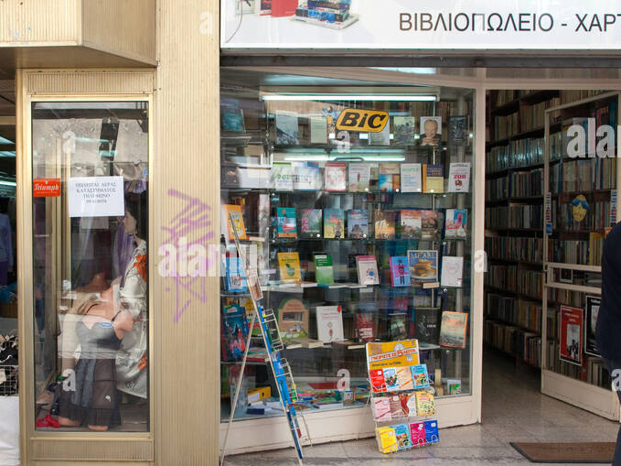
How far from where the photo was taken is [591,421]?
25.6 ft

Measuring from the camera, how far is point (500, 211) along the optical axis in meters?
11.1

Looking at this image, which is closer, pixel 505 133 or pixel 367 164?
pixel 367 164

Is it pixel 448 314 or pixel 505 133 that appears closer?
pixel 448 314

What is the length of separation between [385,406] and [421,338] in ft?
2.93

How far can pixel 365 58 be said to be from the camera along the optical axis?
636cm

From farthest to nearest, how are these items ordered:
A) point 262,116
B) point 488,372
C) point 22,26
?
point 488,372 → point 262,116 → point 22,26

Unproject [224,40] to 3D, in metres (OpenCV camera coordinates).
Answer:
(-0.61, -1.35, 5.99)

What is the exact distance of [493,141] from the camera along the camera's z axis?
11366 millimetres

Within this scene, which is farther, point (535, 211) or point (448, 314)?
point (535, 211)

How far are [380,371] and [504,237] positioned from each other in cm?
466

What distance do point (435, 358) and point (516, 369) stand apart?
3155 mm

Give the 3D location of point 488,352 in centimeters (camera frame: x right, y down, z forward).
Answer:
(236, 161, 1142)

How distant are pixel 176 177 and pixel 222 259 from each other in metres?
1.00

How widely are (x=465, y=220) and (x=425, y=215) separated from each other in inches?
14.0

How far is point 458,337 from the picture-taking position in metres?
7.50

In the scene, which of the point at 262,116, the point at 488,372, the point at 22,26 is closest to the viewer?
the point at 22,26

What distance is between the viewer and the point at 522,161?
1025 cm

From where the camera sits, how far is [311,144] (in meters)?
7.14

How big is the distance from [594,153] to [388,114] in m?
2.35

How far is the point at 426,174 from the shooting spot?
7486mm

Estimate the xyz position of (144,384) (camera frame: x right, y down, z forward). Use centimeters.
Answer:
(-120, 110, 595)

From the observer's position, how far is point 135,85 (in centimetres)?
592
